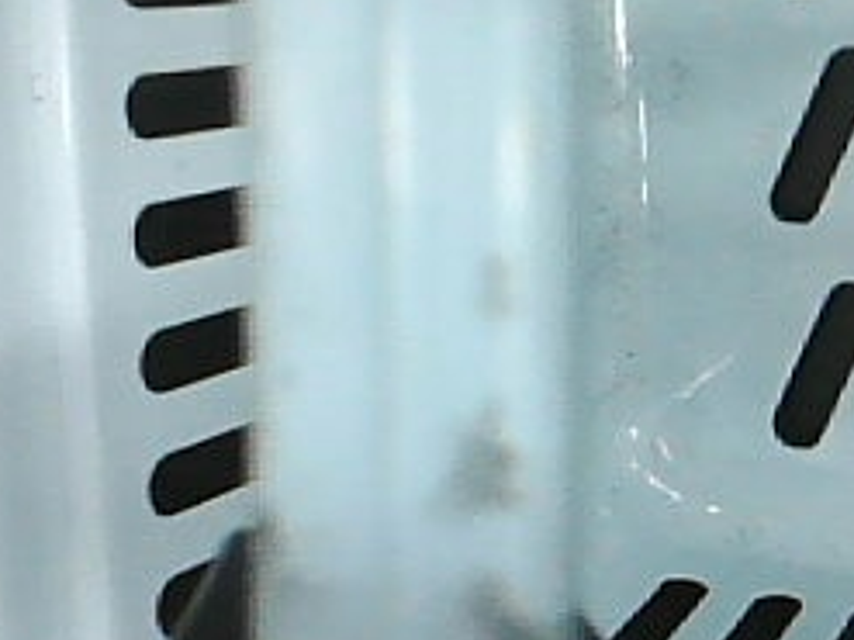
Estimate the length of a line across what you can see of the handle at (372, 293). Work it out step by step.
Actual size ≈ 1.3 cm
Opposite edges: (256, 296), (571, 290)
Apparent size = √((571 - 256)² + (296 - 290)²) = 315 px
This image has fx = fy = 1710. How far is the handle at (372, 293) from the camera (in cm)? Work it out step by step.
Distance from the camera = focal length × actual size / apparent size = 1710 × 1.3 / 315 = 7.1 cm
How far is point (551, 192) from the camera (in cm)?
7.2
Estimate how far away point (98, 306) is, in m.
0.21
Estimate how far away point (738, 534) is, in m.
0.31
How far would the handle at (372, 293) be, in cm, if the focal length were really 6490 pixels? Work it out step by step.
Distance from the camera = focal length × actual size / apparent size = 6490 × 1.3 / 315 = 26.8 cm
